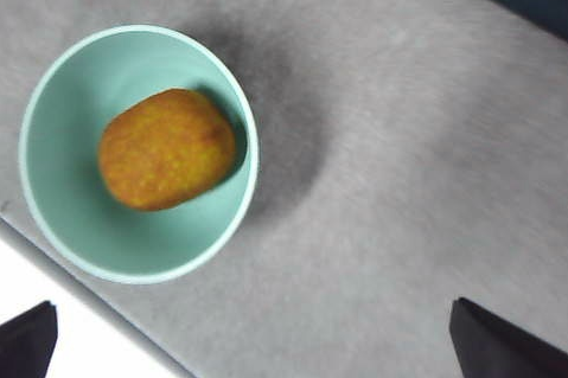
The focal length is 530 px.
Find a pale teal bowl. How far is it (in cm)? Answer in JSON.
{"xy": [123, 64], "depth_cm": 27.2}
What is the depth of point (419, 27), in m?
0.270
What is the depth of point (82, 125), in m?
0.285
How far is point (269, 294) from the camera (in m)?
0.292
